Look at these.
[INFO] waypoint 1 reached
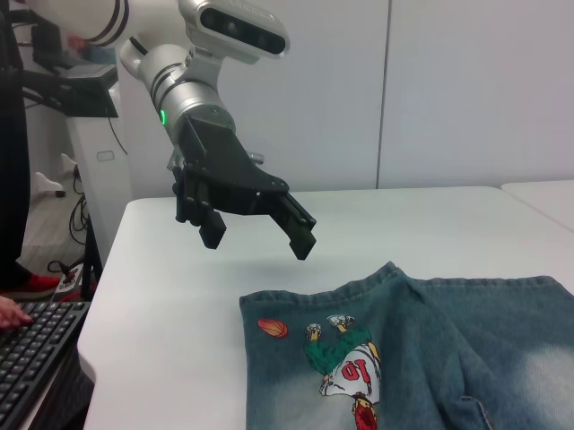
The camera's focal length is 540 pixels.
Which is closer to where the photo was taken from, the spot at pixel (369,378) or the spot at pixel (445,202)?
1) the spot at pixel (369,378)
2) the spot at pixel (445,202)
1
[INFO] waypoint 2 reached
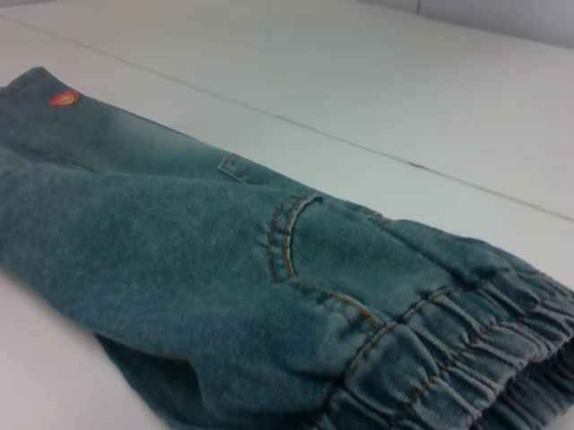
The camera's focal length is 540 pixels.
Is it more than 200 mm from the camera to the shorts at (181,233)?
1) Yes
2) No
1
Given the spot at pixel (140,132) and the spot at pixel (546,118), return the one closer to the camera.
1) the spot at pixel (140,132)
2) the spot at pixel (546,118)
1
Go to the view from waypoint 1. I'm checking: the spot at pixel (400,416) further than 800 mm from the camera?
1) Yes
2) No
2
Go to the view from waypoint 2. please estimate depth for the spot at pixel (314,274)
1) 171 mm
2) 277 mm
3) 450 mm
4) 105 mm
2
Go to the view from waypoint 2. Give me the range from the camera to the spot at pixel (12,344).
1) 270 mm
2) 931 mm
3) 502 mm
1
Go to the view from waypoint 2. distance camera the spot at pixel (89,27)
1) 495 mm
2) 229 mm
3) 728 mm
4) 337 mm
3
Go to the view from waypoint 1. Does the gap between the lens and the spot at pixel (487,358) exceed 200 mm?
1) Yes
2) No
1
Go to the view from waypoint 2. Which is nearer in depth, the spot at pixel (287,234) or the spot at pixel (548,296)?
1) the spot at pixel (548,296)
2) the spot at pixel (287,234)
1
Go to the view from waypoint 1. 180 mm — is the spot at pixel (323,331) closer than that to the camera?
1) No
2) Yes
1
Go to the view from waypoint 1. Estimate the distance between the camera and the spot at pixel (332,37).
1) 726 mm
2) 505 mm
1
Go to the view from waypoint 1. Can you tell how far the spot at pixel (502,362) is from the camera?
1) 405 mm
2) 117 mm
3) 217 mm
1
